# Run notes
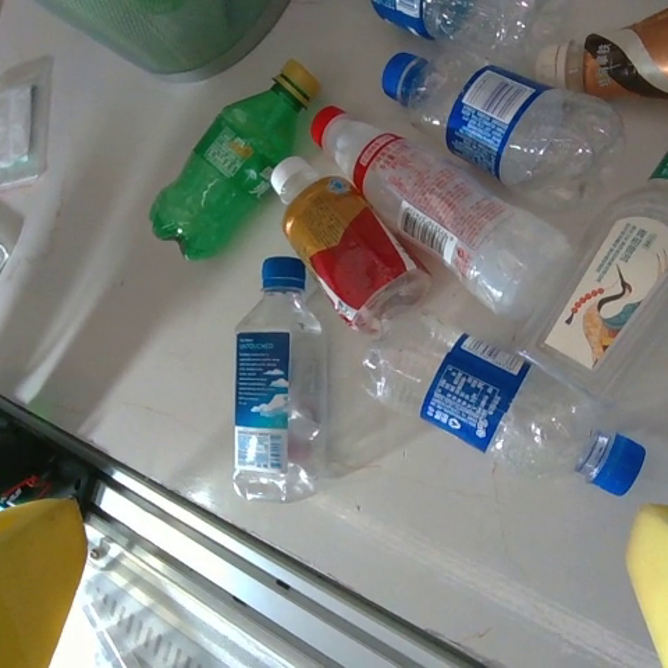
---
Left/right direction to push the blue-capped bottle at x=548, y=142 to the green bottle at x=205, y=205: left.
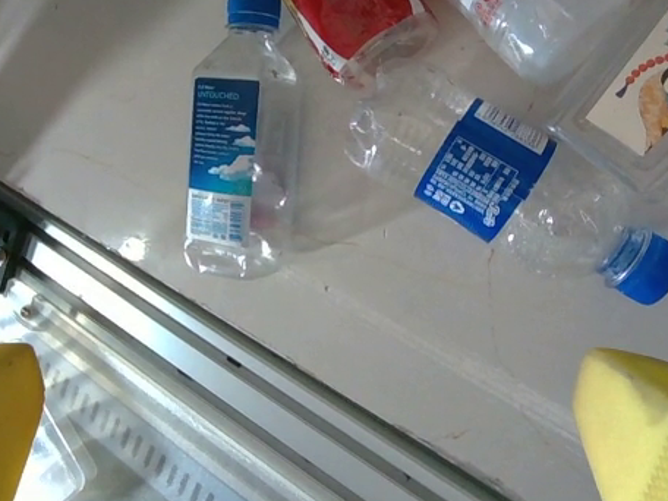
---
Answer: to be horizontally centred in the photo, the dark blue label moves left.
